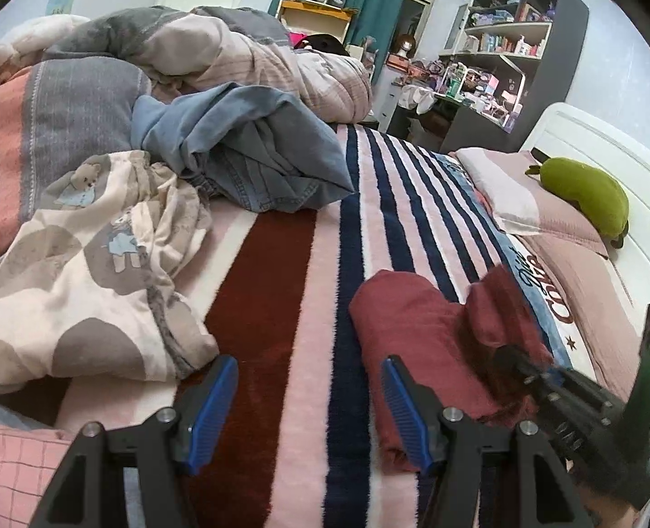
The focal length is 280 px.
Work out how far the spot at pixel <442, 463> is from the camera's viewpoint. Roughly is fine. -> The depth is 0.06 m.
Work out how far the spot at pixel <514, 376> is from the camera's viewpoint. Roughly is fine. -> The depth is 0.15 m.
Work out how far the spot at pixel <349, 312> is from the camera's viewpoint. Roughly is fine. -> The depth is 0.26 m.
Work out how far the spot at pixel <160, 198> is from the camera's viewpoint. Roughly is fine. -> The depth is 0.21 m.
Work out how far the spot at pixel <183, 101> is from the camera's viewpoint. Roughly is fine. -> The depth is 0.25 m.
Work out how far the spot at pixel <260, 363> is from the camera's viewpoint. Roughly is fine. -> The depth is 0.19 m.
